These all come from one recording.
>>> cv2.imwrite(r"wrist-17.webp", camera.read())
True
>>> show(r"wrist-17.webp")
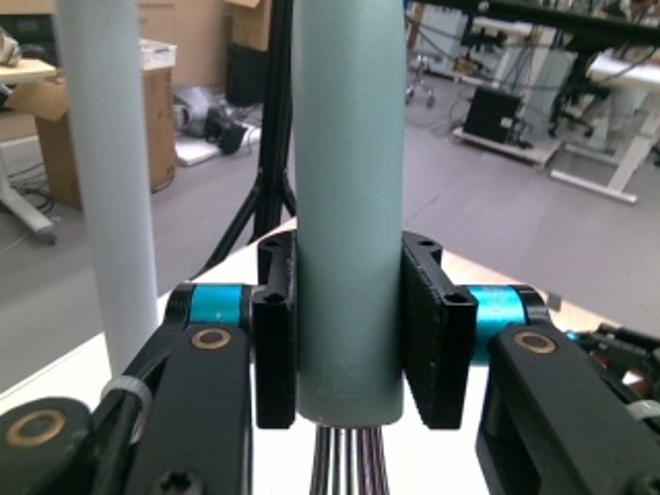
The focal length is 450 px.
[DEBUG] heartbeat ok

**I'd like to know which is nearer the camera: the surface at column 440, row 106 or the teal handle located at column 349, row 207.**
the teal handle located at column 349, row 207

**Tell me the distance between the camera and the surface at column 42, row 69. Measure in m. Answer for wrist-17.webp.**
1.3 metres

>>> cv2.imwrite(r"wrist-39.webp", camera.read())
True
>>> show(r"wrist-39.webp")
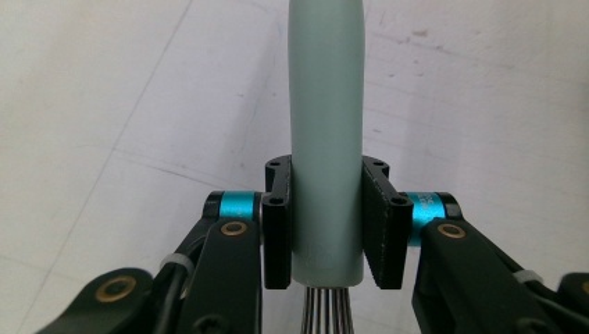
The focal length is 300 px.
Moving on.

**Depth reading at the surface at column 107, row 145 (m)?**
0.2 metres

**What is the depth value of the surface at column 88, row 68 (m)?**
0.2 metres

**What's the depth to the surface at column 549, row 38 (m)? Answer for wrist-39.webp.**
0.2 metres

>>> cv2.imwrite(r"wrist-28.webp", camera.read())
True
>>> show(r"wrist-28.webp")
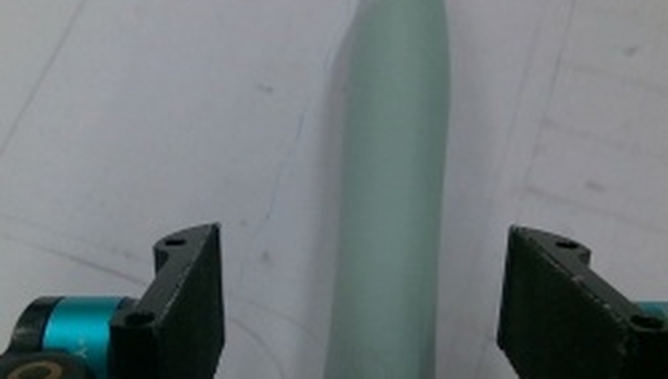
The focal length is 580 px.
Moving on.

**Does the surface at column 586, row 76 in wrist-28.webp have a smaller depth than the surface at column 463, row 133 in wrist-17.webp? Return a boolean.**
true

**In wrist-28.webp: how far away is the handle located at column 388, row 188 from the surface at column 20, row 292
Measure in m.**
0.1 metres

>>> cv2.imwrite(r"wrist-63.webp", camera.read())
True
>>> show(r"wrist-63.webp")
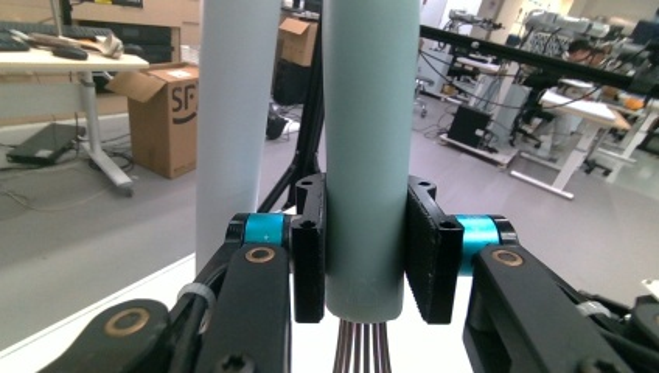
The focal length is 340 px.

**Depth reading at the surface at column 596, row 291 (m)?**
1.8 metres

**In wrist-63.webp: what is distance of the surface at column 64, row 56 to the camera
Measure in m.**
1.2 metres

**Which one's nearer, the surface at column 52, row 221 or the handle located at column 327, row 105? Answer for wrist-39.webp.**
the handle located at column 327, row 105

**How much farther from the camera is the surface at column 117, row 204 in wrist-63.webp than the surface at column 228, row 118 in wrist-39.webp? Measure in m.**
1.4 metres

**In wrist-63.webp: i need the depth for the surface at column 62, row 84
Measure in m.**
1.5 metres

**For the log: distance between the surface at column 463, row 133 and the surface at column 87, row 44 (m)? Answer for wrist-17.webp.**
3.6 metres

